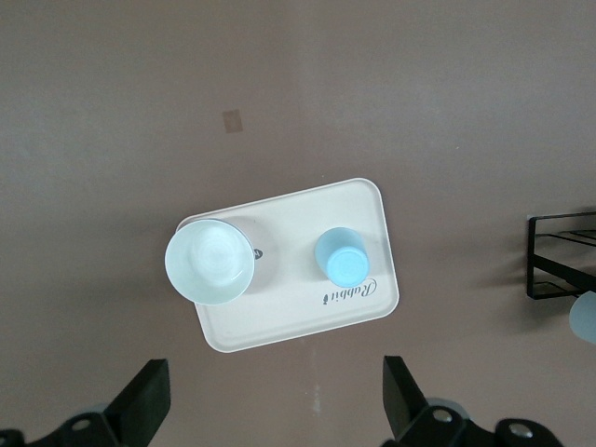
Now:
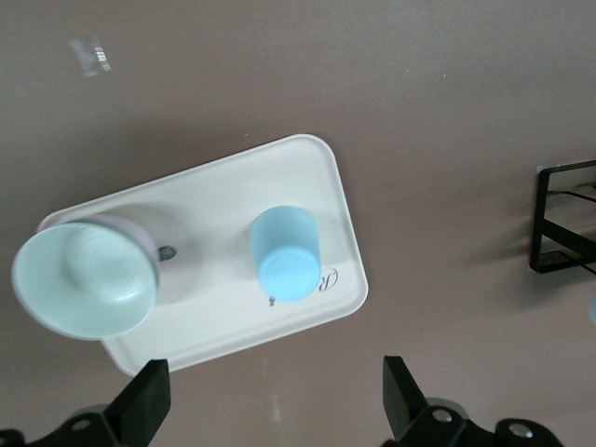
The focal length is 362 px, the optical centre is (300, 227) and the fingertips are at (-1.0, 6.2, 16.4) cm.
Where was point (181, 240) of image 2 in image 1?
[268, 246]
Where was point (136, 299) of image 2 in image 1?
[232, 283]
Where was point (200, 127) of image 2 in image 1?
[293, 168]
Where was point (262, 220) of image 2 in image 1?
[327, 235]
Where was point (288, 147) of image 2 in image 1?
[349, 186]
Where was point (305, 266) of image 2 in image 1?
[360, 261]
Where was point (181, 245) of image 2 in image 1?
[267, 249]
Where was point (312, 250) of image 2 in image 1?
[364, 253]
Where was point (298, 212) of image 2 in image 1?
[352, 231]
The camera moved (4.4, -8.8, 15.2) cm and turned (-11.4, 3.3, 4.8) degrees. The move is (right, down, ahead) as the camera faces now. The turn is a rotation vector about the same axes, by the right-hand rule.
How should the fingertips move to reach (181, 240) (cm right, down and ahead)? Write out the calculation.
In image 1: (268, 246)
Lens distortion: small
With the camera's turn undone = (268, 246) rotated by (11.4, -3.3, -4.8) degrees = (245, 177)
Disparity in x = 245 − 181 = 64 px
Pixels from centre = 245 − 300 = -55 px
Depth = (focal length × move right − pixels from centre × move ahead) / disparity = (362 × 4.4 − (-55) × 15.2) / 64 = (1592.8 − (-836)) / 64 = 2428.8 / 64 = 38.0 cm
Right of the camera = (x − centre x) × depth / focal length = (181 − 300) × 38.0 / 362 = -12.5 cm
Down from the camera = (y − centre y) × depth / focal length = (240 − 227) × 38.0 / 362 = 1.4 cm
Offset = (right, down, depth) − fingertips = (-12.5, 1.4, 38.0) − (-1.0, 6.2, 16.4) = (-11.5, -4.8, 21.6) cm
If I closed now, would that point be between the fingertips? no
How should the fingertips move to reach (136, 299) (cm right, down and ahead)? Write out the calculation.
In image 1: (232, 283)
Lens distortion: small
With the camera's turn undone = (232, 283) rotated by (11.4, -3.3, -4.8) degrees = (213, 217)
Disparity in y = 217 − 299 = -82 px
Pixels from centre = 217 − 227 = -10 px
Depth = (focal length × move down − pixels from centre × move ahead) / disparity = (362 × (-8.8) − (-10) × 15.2) / (-82) = (-3185.6 − (-152)) / (-82) = -3033.6 / (-82) = 37.0 cm
Right of the camera ≈ -17.0 cm
Down from the camera ≈ 7.4 cm
Offset = (right, down, depth) − fingertips = (-17.0, 7.4, 37.0) − (-1.0, 6.2, 16.4) = (-16.0, 1.2, 20.6) cm
If I closed now, would that point be between the fingertips? no
